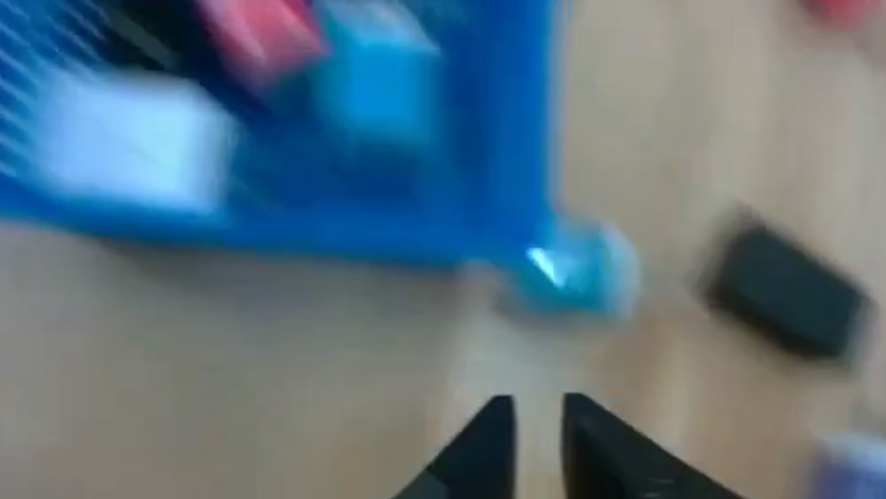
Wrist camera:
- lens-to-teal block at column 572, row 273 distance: 18.6 cm
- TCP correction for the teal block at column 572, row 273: 1.7 cm right, then 0.5 cm up
